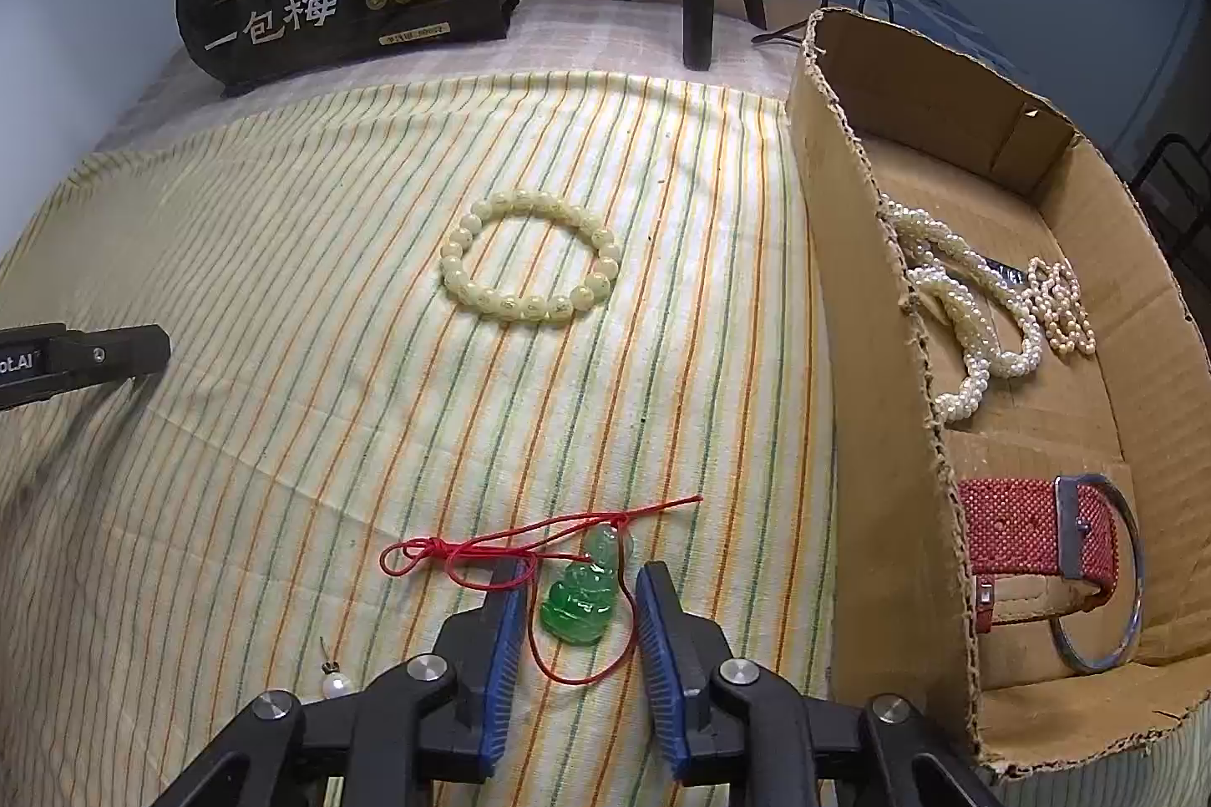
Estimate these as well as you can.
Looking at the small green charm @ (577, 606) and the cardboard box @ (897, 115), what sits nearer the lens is the small green charm.
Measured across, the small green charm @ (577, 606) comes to 14 millimetres.
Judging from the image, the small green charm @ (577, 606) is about 30 millimetres long.
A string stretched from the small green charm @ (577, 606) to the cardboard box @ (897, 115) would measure 255 millimetres.
